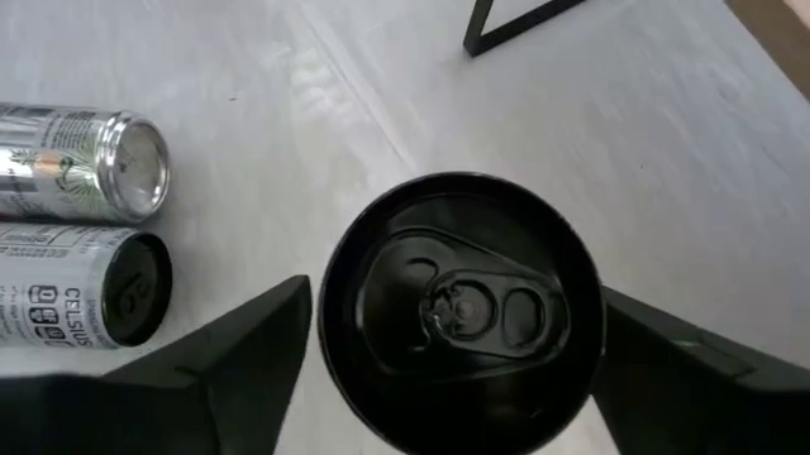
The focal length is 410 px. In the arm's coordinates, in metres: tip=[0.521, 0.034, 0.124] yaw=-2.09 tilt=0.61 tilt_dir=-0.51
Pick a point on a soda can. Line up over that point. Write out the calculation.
Soda can: pixel (82, 156)
Where the gripper would land: (444, 295)
Gap right in the image ~ -0.154 m
Gap up in the image ~ 0.065 m
Image right, in the arm's axes = (cos(yaw), sin(yaw)) = (cos(-2.09), sin(-2.09)) = (-0.496, -0.868)
Image up, in the arm's axes = (-sin(yaw), cos(yaw)) = (0.868, -0.496)
Move = gap right * image right + gap up * image up = -0.154 * (-0.496, -0.868) + 0.065 * (0.868, -0.496) = (0.133, 0.101) m
New position = tip + move = (0.521, 0.034) + (0.133, 0.101) = (0.654, 0.135) m
Length of the move = sqrt(0.133**2 + 0.101**2) = 0.167 m
Already lined up (within 0.02 m)? 0.167 >= 0.02, so no
